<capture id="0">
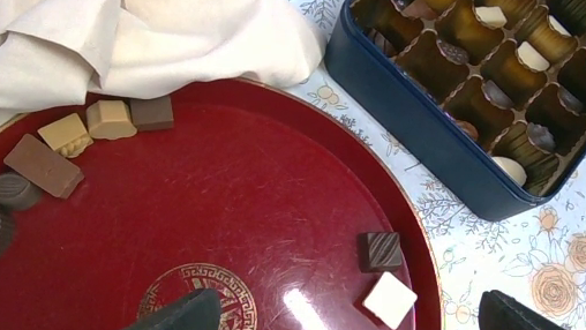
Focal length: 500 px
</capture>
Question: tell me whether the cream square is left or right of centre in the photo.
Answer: right

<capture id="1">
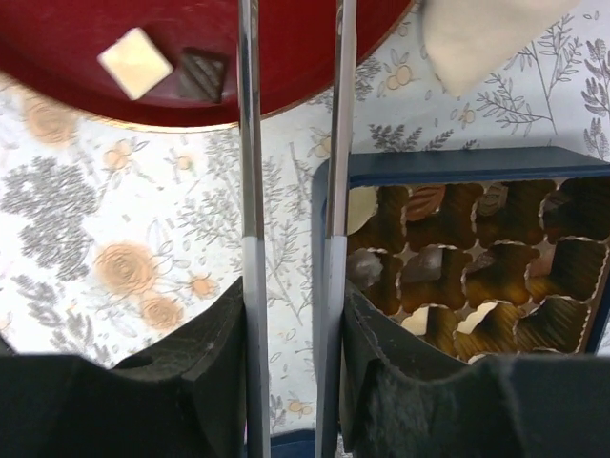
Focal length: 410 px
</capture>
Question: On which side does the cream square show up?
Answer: left

